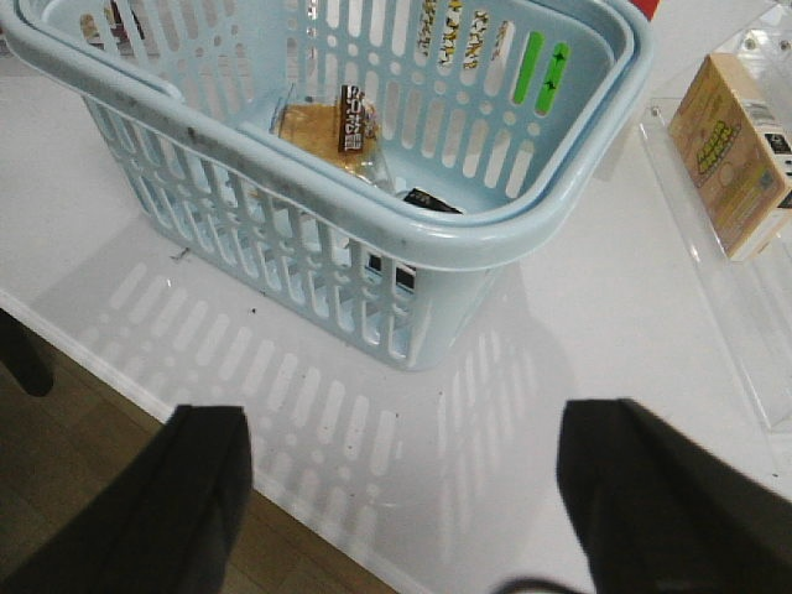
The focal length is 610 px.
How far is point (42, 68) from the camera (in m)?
0.299
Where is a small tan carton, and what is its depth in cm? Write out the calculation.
Pixel: (733, 145)
Opposite edges: (690, 174), (783, 131)
Apparent span = sqrt((783 - 690)**2 + (174 - 131)**2) = 102 px
Physical span ~ 8.2 cm
Distance from the camera = focal length * physical span / apparent span = 610 * 8.2 / 102 = 49.0 cm
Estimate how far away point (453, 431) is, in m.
0.388
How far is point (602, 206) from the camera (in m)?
0.516
